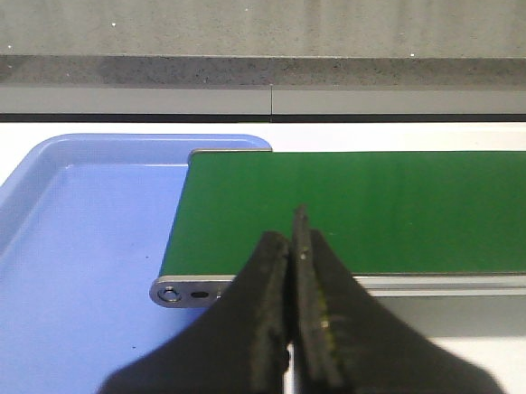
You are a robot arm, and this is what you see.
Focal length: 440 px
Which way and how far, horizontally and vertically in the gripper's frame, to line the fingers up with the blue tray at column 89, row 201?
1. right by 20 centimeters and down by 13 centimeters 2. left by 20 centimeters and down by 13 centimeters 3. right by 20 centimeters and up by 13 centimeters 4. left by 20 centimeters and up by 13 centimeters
2

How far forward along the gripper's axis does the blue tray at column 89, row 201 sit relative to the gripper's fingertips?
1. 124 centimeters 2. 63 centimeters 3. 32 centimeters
3

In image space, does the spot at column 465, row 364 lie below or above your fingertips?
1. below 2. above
1

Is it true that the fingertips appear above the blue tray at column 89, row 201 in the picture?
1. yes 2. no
2

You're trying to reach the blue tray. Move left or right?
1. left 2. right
1

